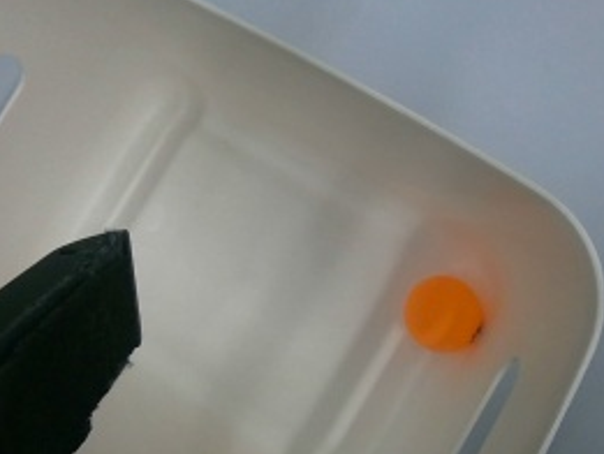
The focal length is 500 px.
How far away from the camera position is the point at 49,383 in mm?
67

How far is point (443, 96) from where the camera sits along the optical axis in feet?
0.960

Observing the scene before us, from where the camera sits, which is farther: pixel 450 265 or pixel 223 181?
pixel 223 181

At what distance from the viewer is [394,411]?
0.281 m

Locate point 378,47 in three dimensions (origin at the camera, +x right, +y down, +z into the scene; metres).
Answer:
(0.047, -0.110, 0.302)

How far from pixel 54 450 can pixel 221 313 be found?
237 millimetres

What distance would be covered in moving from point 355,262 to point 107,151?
166mm

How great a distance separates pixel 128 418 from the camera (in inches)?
12.10

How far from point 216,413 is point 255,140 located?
0.164 metres

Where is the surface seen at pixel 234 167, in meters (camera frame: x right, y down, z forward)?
(-0.041, -0.036, 0.310)

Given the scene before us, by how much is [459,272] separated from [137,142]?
21.1 cm

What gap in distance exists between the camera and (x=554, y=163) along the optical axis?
0.278 metres

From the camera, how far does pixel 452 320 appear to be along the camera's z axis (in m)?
0.260

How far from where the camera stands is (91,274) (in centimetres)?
7.6

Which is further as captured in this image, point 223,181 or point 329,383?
point 223,181

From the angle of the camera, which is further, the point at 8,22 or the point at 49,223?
the point at 49,223

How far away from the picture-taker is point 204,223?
310mm
